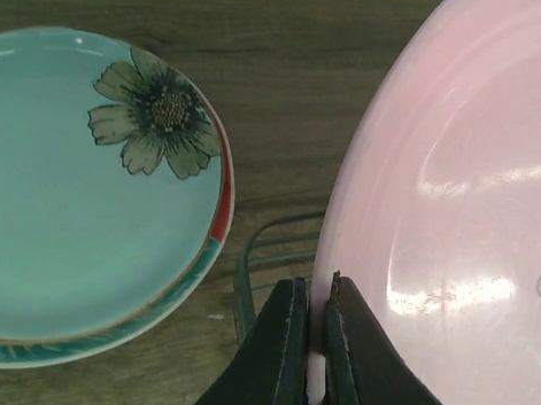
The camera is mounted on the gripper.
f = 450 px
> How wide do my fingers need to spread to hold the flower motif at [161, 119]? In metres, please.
0.097 metres
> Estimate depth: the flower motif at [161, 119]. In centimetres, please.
31.9 centimetres
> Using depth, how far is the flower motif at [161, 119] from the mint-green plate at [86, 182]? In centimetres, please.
6.5 centimetres
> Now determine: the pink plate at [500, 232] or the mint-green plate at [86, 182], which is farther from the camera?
the mint-green plate
